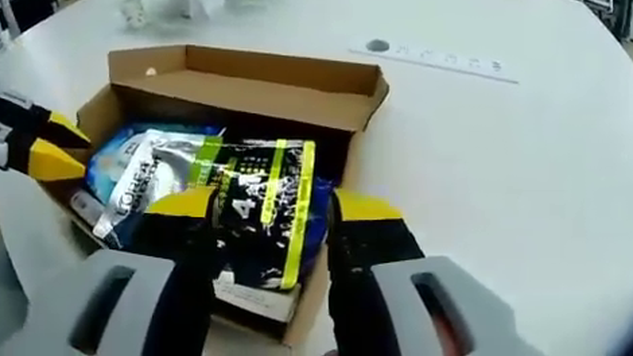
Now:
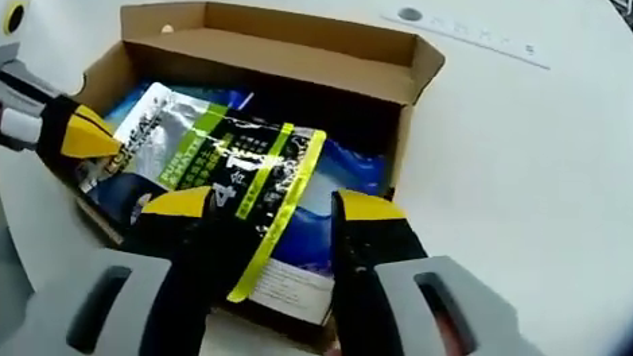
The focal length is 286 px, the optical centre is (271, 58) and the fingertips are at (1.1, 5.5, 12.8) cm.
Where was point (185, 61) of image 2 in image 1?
[167, 102]
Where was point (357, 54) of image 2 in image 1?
[322, 88]
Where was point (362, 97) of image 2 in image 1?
[318, 127]
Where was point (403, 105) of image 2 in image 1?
[353, 132]
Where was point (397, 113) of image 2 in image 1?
[349, 140]
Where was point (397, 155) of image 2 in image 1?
[347, 179]
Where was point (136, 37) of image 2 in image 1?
[123, 79]
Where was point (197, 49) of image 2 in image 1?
[178, 90]
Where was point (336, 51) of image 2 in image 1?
[303, 87]
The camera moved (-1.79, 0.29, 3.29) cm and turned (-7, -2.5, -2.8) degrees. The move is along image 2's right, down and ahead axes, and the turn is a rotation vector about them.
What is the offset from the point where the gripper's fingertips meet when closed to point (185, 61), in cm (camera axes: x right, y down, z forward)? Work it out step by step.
Match in image 1: (167, 102)
Lens distortion: small
Corrected for the turn = (167, 102) rotated by (7, 2.5, 2.8) degrees = (181, 62)
Shift in x = 181 - 185 = -4 px, too small to triangulate
Estimated depth ≈ 25.1 cm
Right of the camera ≈ -7.8 cm
Down from the camera ≈ 0.3 cm
From the fingertips = (right, down, depth) - fingertips = (-7.8, 0.3, 25.1) - (1.1, 5.5, 12.8) = (-8.9, -5.2, 12.3) cm
Between the fingers? no
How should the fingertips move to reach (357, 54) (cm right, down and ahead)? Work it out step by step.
Match in image 1: (322, 88)
Lens distortion: small
Corrected for the turn = (322, 88) rotated by (7, 2.5, 2.8) degrees = (334, 56)
Shift in x = 334 - 357 = -23 px
Pixels from centre = 334 - 271 = 63 px
Depth = (focal length × move right - pixels from centre × move ahead) / shift = (286 × (-1.79) - 63 × 3.29) / (-23) = (-511.94 - 207.27) / (-23) = -719.21 / (-23) = 31.3 cm
Right of the camera ≈ 9.7 cm
Down from the camera ≈ -0.4 cm
From the fingertips = (right, down, depth) - fingertips = (9.7, -0.4, 31.3) - (1.1, 5.5, 12.8) = (8.6, -5.9, 18.5) cm
Between the fingers? no
